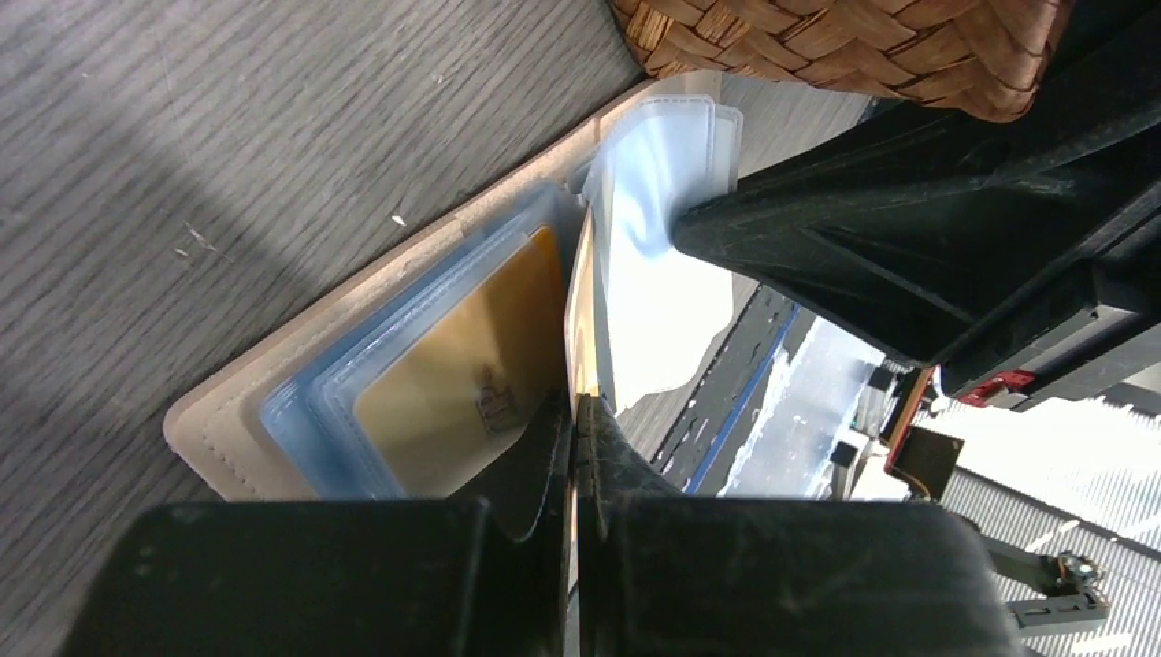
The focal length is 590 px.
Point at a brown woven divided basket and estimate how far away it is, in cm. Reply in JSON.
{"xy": [941, 54], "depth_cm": 9.5}
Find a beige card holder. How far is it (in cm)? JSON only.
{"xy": [215, 434], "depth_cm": 9.0}
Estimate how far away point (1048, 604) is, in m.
0.811
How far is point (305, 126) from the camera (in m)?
0.085
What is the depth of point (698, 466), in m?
0.301
